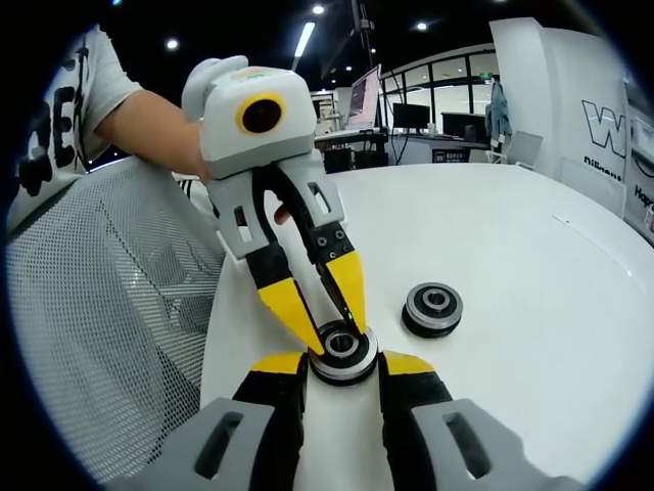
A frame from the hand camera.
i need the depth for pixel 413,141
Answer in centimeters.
184.9 centimeters
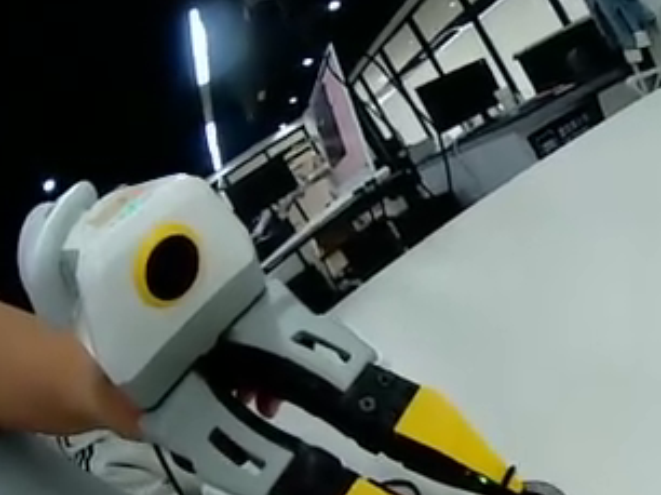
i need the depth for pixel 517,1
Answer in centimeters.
315.9 centimeters
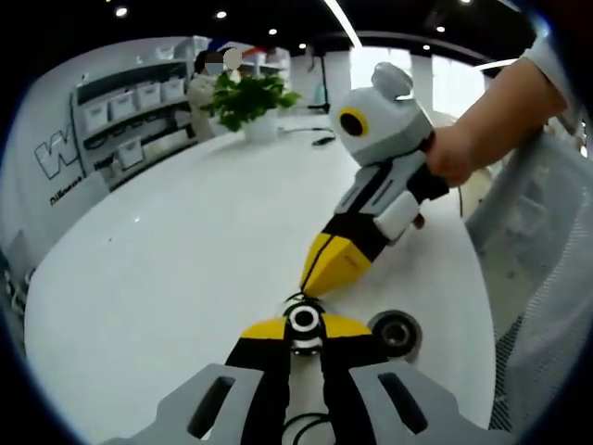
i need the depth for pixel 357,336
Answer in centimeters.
7.9 centimeters
